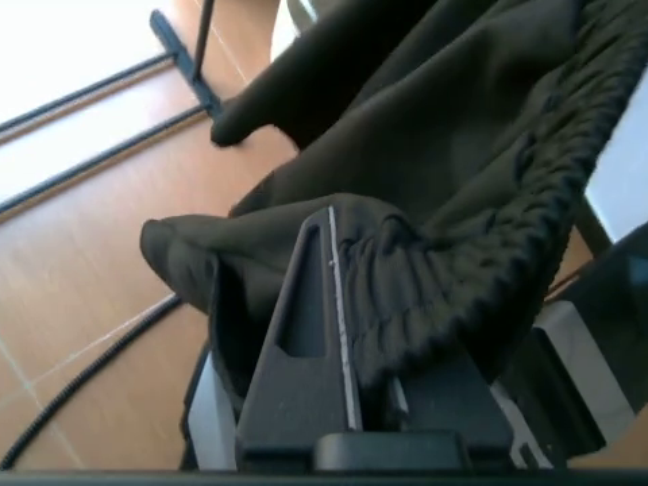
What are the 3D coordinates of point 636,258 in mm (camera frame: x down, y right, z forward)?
(18, 351, 500)

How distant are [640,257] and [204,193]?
970mm

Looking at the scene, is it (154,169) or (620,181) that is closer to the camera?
(154,169)

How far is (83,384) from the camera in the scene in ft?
3.176

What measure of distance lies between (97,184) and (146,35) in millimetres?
427

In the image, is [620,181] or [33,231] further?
[620,181]

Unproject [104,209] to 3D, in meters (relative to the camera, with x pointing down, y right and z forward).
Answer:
(-0.082, -0.542, 1.076)

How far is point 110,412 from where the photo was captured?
0.973 meters

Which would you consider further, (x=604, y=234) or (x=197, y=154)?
(x=604, y=234)

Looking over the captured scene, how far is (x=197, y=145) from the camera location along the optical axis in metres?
1.187

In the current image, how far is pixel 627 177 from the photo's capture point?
1.405 m

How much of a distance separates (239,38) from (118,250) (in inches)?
27.32

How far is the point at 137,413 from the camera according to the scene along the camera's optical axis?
3.262 ft

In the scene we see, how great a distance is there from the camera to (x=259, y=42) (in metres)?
1.297

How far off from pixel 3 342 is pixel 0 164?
1.337ft

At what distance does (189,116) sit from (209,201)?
23.6cm

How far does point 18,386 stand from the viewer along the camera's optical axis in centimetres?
94.7

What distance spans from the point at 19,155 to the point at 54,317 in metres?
0.390

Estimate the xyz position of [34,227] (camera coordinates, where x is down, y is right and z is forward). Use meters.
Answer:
(-0.036, -0.677, 1.012)

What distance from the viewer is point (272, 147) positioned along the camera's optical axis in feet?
4.180

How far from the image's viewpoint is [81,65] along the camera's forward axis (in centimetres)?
109.1
